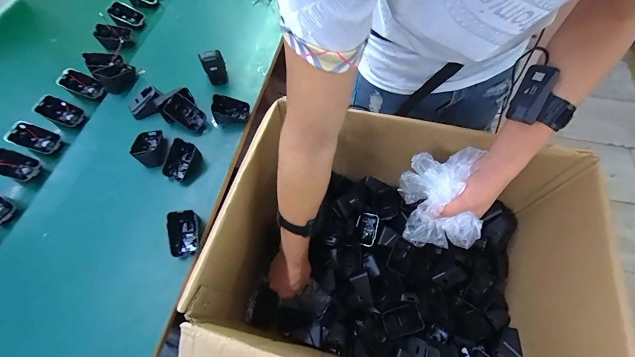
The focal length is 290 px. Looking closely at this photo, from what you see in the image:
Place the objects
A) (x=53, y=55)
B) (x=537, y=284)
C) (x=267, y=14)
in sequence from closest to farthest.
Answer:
1. (x=537, y=284)
2. (x=267, y=14)
3. (x=53, y=55)

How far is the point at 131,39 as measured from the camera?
2.175ft

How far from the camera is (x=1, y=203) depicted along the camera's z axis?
488mm

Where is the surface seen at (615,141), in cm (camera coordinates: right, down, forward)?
(143.5, -17.8, 140.1)

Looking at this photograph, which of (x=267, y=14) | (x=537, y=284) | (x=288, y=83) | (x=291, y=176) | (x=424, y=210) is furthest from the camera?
(x=267, y=14)

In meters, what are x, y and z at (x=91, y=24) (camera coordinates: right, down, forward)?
(-0.936, -0.640, 1.209)

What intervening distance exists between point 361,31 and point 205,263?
1.076 feet

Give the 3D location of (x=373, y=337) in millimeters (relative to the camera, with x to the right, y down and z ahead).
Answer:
(106, 301, 552)

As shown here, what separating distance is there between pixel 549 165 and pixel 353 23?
1.475 feet

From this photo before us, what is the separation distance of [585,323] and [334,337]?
37.3 cm

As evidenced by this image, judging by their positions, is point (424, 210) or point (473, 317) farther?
point (473, 317)

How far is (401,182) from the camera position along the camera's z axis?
45.8 centimetres

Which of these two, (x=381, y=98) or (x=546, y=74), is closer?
(x=546, y=74)

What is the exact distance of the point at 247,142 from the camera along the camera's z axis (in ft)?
1.83

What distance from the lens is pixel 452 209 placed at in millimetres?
426

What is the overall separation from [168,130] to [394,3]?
1.470ft

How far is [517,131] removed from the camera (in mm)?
406

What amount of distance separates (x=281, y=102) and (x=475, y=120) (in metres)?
0.43

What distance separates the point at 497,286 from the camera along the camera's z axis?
0.56m

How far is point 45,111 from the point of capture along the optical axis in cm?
55.2

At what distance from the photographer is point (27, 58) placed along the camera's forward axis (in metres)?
0.89

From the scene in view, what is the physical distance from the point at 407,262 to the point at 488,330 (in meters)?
0.18
